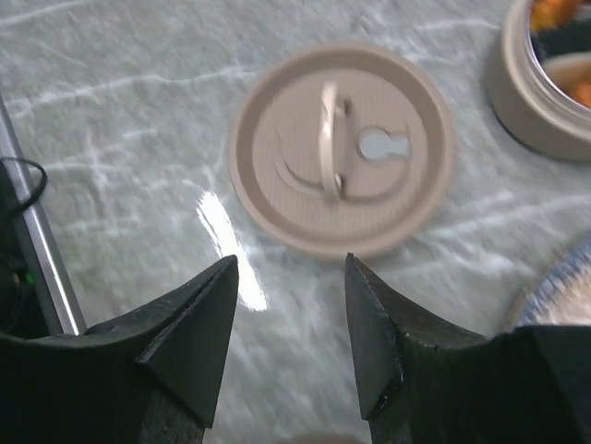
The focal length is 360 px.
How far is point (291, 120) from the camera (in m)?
0.196
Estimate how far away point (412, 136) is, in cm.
18.5
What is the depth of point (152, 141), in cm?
26.7
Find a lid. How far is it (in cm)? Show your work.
Position in the image: (343, 143)
Edges: (243, 104), (442, 195)
Span in pixels = √((442 − 243)² + (195 − 104)²) = 219 px
Physical span ≈ 11.3 cm
Distance from the camera = focal length × physical span ÷ span in pixels = 360 × 11.3 ÷ 219 = 18.6 cm
